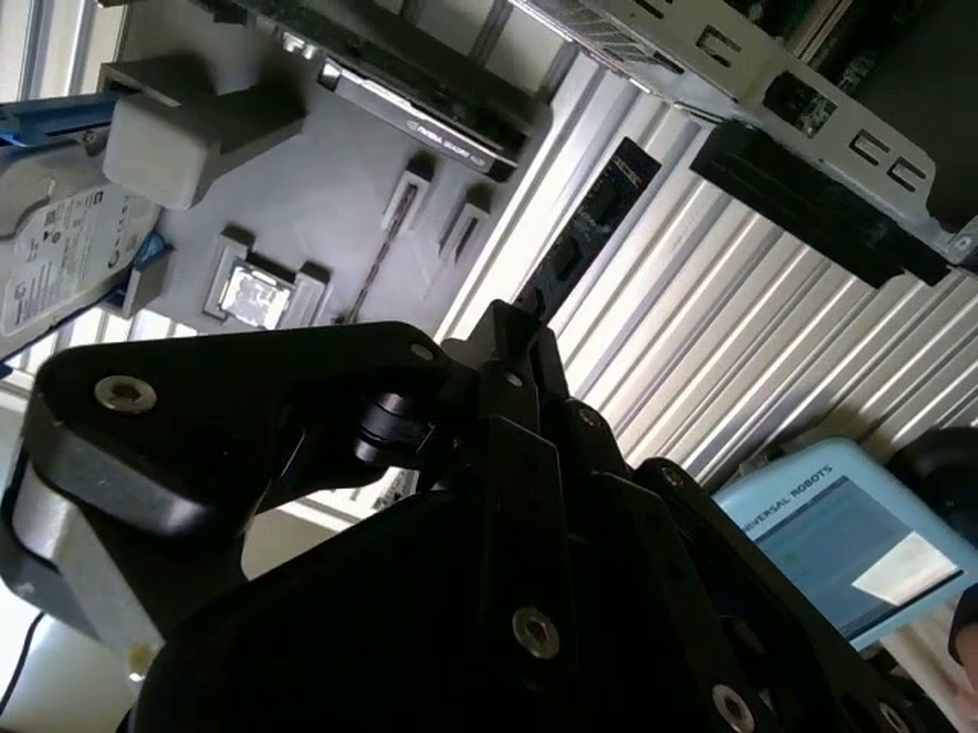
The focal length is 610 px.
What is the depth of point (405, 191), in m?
0.314
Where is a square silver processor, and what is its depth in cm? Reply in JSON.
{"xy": [255, 298], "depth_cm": 35.1}
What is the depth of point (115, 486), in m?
0.065
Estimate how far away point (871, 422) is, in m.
0.420
